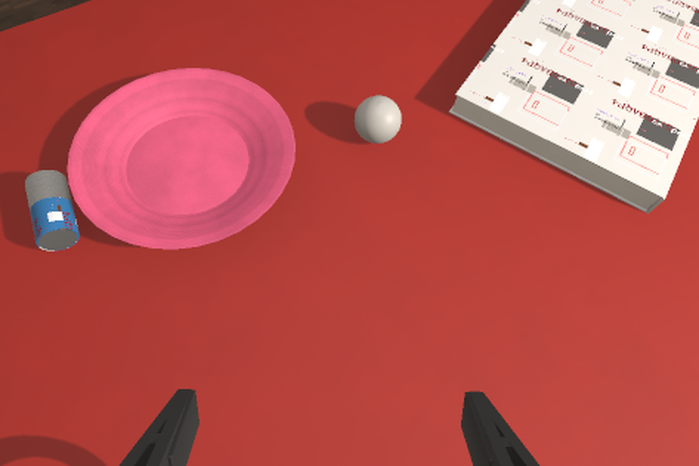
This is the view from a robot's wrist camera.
Query: Left or right: where is the ball at x=377, y=119 relative to the jaws?
Result: Right
Query: How far is it, along the gripper's heading, from the fingertips to the battery?
Result: Roughly 189 millimeters
Query: Work out how far left or right the battery is from the claw.
Result: 182 millimeters to the left
Query: left/right + up/down from the tool axis to the plate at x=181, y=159
Result: 112 millimeters to the left, 4 millimeters up
